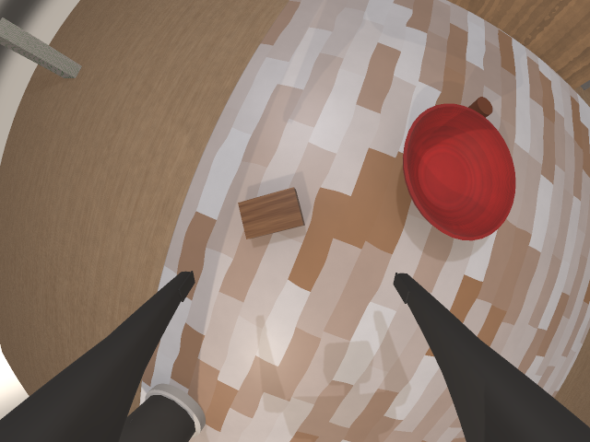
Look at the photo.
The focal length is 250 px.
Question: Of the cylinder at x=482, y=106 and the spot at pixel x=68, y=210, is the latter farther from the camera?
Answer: yes

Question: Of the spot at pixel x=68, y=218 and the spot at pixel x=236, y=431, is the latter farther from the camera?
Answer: no

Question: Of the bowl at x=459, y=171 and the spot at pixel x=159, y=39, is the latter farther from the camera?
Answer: yes

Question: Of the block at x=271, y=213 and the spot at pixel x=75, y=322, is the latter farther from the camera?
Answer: yes

